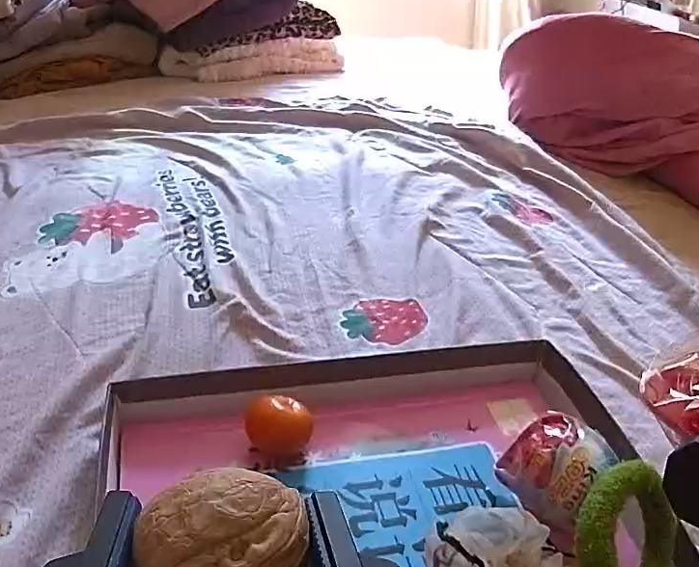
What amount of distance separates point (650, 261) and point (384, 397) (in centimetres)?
35.8

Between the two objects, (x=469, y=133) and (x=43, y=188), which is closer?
(x=43, y=188)

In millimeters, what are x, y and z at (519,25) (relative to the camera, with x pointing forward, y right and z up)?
(2682, 885, 1274)

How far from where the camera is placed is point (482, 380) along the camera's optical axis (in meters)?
0.403

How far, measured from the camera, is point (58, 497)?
0.922 ft

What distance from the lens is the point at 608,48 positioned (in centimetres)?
79.2

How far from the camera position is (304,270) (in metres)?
0.509

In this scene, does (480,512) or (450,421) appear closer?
(480,512)

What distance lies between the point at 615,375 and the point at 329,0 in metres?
2.591

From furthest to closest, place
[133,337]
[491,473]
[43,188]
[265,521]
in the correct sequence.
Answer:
[43,188] → [133,337] → [491,473] → [265,521]

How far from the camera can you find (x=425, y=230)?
0.583 metres

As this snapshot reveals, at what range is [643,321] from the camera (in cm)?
50.3

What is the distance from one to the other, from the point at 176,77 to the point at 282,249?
2.453 feet

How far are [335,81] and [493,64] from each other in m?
0.519

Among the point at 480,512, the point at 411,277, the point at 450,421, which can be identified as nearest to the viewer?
the point at 480,512

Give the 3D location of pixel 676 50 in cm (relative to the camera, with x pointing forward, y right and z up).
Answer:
(76.9, 51.5, 36.3)

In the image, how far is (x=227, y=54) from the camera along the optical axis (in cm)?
109.5

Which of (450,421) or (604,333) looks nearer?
(450,421)

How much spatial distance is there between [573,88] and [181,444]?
30.26 inches

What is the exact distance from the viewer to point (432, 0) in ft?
8.915

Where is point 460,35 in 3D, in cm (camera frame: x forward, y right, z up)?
(284.3, 60.6, 126.7)

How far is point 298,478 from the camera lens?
32.0 cm

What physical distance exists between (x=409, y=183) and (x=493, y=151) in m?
0.174
